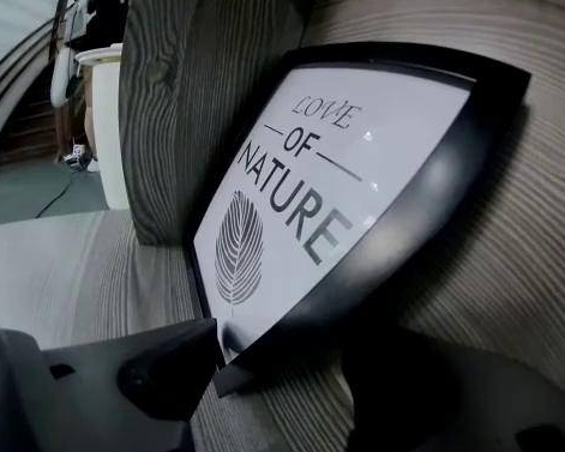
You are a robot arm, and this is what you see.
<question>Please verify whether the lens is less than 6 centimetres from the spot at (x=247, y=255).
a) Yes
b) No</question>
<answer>b</answer>
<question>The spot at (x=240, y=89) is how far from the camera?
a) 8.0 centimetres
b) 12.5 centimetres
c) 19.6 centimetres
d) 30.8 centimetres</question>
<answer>b</answer>
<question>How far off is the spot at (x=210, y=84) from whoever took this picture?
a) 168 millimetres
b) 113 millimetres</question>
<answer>b</answer>
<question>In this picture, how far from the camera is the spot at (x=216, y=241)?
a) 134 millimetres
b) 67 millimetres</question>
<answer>a</answer>
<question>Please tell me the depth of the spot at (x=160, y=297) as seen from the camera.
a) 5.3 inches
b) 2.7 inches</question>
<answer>a</answer>
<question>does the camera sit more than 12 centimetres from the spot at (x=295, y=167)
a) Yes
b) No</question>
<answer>b</answer>
